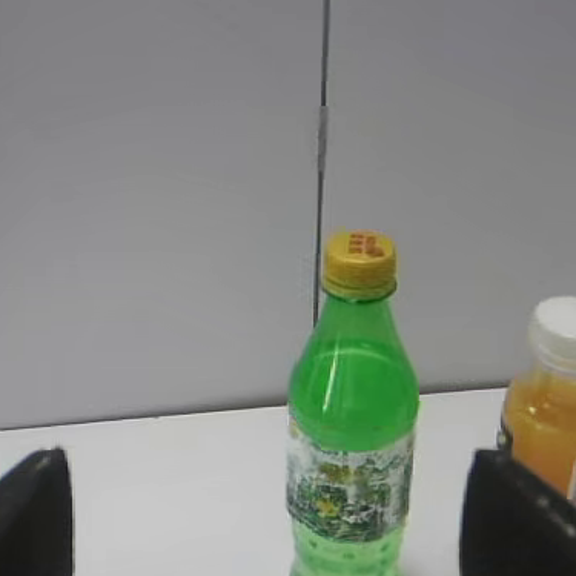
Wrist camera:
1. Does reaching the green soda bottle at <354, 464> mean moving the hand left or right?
right
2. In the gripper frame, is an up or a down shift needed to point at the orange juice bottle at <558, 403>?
down
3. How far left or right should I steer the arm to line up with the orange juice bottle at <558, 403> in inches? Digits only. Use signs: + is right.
5.9
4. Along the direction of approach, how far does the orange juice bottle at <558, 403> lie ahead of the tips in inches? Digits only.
9.5
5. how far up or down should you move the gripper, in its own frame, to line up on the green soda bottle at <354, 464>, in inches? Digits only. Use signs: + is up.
-4.6
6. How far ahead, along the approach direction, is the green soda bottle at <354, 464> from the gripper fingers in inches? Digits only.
7.8
